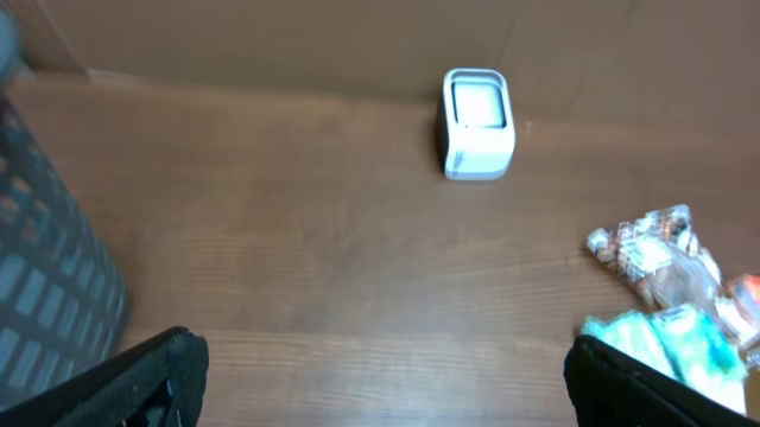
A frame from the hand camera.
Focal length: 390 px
<question>How much left-right adjustment before the fingers are lined up with the grey basket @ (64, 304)? Tell me briefly.</question>
<answer>Approximately 21.8 centimeters to the left.</answer>
